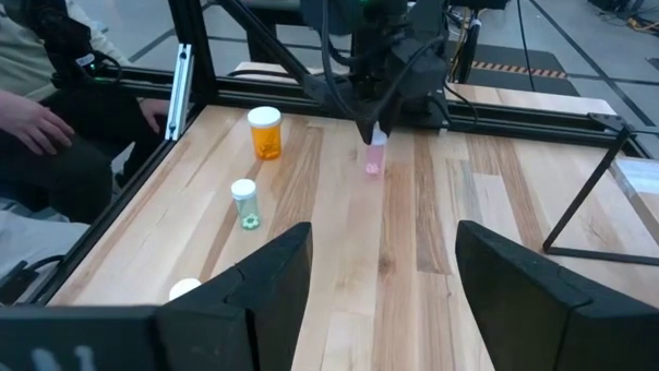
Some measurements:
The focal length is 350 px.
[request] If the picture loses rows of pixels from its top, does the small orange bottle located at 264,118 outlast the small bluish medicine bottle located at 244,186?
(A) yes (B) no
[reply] (B)
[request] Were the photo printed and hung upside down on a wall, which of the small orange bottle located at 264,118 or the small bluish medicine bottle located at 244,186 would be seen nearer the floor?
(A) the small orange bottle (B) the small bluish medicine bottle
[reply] (A)
